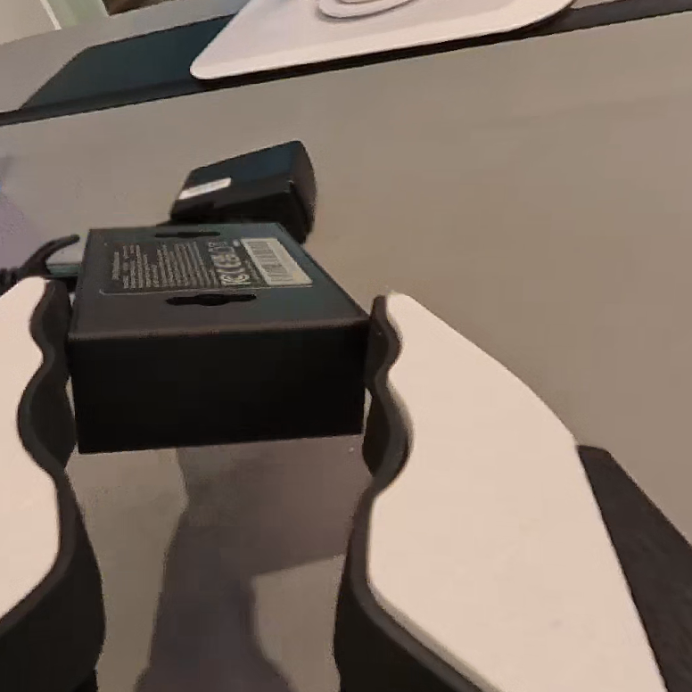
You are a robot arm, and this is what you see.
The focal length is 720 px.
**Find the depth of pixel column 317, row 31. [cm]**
~43.0 cm.

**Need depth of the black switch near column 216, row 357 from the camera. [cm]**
~12.3 cm.

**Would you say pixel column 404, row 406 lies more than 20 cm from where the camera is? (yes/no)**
No.

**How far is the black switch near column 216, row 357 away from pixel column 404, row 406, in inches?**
~1.5 in.

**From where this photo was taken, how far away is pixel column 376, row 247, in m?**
~0.271 m.

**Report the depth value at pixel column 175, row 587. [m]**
~0.188 m.

